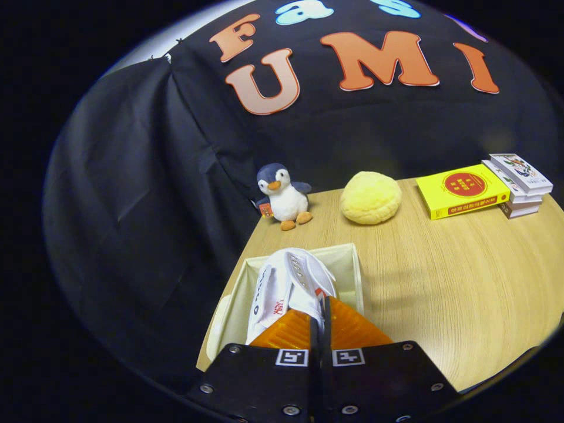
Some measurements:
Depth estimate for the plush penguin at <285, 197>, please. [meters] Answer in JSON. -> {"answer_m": 0.580}
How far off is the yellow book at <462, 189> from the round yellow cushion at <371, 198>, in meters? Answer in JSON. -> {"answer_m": 0.285}
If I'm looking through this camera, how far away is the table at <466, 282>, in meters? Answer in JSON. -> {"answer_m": 0.224}
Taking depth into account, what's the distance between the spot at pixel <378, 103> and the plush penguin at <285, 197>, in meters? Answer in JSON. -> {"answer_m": 0.477}
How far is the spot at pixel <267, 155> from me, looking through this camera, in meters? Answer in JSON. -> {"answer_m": 0.828}
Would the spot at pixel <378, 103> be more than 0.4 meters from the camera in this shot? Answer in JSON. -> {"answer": true}
